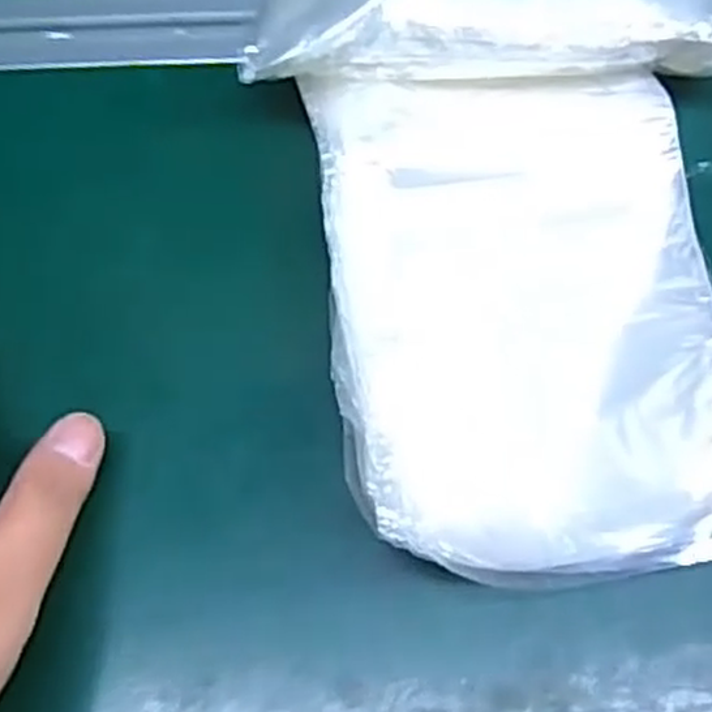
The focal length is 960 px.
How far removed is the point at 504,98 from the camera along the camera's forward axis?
13.07 inches

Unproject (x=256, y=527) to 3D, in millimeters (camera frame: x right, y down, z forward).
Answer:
(-29, 51, 301)

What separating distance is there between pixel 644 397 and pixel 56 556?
0.17m

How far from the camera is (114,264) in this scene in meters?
0.35

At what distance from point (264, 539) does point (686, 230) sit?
0.17m

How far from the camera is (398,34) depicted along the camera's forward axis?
316 mm

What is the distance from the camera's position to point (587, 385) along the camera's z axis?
0.952 ft

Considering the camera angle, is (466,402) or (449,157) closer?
(466,402)

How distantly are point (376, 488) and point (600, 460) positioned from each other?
6.7cm

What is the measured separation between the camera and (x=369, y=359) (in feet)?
0.96

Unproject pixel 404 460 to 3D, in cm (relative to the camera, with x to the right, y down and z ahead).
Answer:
(1.5, 2.9, 27.4)

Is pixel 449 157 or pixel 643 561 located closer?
pixel 643 561

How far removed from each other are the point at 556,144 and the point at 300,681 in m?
0.19

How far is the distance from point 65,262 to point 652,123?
0.702 ft

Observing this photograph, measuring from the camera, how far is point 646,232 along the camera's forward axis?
0.31 metres

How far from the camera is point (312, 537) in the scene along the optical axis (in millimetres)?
298

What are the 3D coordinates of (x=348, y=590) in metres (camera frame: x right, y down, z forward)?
(-0.001, 0.067, 0.290)

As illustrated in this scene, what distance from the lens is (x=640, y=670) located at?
0.27 meters

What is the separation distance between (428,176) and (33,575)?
16.7 cm

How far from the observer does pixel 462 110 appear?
328 millimetres
